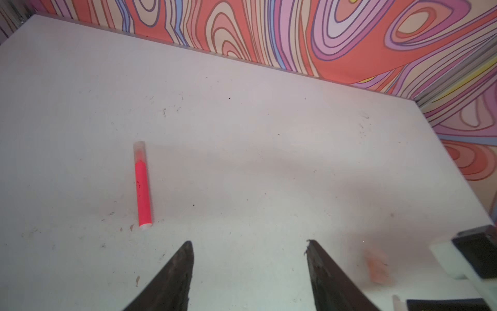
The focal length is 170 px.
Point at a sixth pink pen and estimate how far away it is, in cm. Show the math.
Location: (141, 185)
Endpoints: (139, 141), (145, 227)
Size in pixels = sqrt((145 - 139)^2 + (227 - 141)^2) = 86 px
Actual size: about 14.0 cm
Depth = focal length * actual size / size in pixels = 170 * 14.0 / 86 = 27.7 cm
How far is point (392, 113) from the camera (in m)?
0.555
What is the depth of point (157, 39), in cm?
46.2
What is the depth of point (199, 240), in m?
0.259
